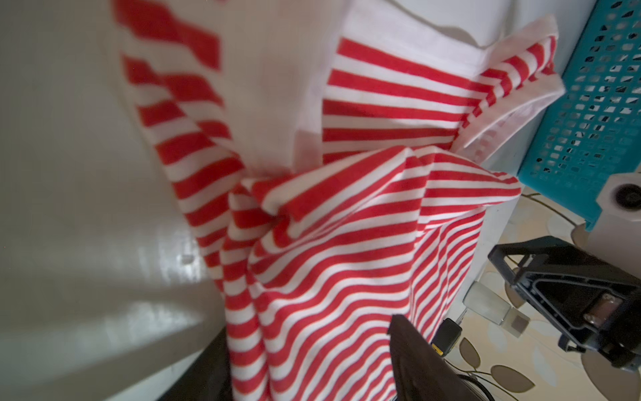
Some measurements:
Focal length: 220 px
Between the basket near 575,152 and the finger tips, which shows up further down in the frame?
the finger tips

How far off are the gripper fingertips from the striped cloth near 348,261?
about 3.0 cm

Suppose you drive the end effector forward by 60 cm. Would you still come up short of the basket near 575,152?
no

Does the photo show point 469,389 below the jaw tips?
yes

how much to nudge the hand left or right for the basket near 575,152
35.6 cm right

